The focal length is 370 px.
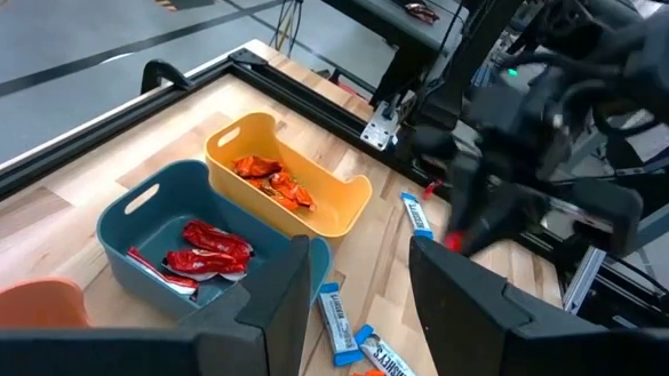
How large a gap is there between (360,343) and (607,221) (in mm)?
276

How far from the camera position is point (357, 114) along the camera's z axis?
2.555 feet

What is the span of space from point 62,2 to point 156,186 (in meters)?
2.506

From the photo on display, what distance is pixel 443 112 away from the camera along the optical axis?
1.992 feet

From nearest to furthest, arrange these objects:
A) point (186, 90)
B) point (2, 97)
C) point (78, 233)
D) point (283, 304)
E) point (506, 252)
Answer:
point (283, 304) → point (78, 233) → point (186, 90) → point (506, 252) → point (2, 97)

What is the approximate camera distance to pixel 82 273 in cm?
35.6

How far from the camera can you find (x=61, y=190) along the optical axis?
40.6 cm

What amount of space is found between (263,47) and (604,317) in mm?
887

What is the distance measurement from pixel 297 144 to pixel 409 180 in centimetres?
22.4

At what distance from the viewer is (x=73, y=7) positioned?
7.070ft

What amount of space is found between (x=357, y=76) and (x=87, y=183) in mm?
2822

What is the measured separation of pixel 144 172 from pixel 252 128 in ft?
0.497

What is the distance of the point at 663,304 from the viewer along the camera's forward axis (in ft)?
2.323

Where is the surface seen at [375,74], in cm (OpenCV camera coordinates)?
(35.3, -97.4, 318.9)

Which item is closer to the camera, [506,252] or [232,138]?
[232,138]

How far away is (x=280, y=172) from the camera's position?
1.779 feet

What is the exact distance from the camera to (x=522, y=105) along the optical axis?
0.864ft

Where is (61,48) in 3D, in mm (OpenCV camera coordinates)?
(-1414, -722, 1867)

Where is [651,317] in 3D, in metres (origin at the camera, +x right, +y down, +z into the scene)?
(0.590, 0.241, 0.694)

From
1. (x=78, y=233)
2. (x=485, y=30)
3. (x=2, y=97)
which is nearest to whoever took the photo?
(x=78, y=233)

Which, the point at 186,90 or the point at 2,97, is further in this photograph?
the point at 2,97

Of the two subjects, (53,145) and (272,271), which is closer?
(272,271)

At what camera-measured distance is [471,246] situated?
29.8 cm
